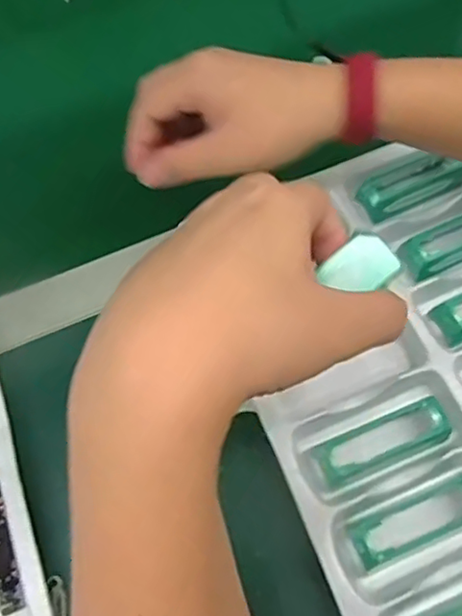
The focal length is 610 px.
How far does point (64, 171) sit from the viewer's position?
1.963ft

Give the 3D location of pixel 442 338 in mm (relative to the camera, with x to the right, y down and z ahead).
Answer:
(139, 17, 412)

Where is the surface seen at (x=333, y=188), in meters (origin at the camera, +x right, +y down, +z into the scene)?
(0.075, -0.089, 0.440)

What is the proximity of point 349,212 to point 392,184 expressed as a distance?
48 mm

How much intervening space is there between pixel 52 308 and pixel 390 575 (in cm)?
27.0

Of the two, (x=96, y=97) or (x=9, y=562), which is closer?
(x=9, y=562)

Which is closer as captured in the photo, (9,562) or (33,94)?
(9,562)

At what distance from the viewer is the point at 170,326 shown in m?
0.194

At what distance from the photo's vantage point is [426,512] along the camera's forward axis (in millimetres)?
385

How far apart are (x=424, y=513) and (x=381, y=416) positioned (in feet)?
0.189

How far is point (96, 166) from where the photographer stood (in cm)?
60.2

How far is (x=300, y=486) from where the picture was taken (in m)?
0.371

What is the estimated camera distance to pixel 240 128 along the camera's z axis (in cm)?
34.6

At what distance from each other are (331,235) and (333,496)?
0.571ft

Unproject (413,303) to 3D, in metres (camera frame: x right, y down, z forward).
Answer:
(0.122, -0.005, 0.415)

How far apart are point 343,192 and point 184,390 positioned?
0.292 m

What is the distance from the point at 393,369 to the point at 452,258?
88mm

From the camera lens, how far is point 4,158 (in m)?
0.584

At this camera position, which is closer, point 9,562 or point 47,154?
point 9,562

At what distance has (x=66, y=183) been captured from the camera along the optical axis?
60.1cm

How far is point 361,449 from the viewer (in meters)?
0.391
